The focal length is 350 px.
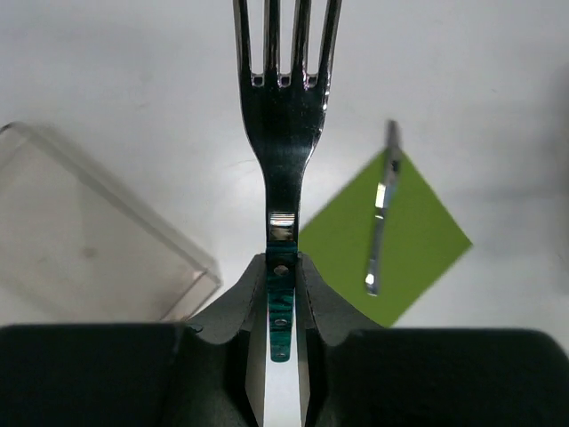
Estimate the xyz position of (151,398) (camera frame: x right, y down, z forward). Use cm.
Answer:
(-1.2, 1.6, 3.0)

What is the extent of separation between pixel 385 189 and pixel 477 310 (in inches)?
10.11

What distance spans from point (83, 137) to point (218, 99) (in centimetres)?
13.8

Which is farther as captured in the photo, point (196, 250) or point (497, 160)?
point (497, 160)

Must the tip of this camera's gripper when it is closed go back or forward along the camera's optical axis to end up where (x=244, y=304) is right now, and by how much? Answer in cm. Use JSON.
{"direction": "back", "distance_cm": 6.1}

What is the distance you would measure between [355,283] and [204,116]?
0.28m

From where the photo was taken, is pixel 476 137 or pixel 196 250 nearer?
pixel 196 250

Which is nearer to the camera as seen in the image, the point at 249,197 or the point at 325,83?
the point at 325,83

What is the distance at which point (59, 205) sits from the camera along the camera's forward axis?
348mm

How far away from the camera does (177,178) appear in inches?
14.59

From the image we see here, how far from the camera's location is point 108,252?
371mm

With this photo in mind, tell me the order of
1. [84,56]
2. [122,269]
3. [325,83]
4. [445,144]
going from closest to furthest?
1. [325,83]
2. [84,56]
3. [122,269]
4. [445,144]

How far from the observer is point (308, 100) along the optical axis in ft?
0.33

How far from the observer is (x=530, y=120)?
1.533ft

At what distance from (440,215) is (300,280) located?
1.331 ft

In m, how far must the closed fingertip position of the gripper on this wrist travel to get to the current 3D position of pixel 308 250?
0.28

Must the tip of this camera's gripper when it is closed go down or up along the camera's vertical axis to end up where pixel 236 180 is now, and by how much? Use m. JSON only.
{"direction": "up", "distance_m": 0.060}

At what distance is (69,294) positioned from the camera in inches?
14.60

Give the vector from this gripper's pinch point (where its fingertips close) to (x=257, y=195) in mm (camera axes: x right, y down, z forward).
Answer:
(-32, -44, 247)

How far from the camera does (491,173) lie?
471mm

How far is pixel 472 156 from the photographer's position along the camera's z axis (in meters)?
0.46

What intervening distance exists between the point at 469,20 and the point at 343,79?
0.18 meters

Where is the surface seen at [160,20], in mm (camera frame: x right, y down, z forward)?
(-122, -192, 334)

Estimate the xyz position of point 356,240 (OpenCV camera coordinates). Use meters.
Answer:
(0.088, 0.027, 0.442)

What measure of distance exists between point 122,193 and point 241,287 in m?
0.31

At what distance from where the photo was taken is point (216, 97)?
0.36 m

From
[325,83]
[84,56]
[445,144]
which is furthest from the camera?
[445,144]
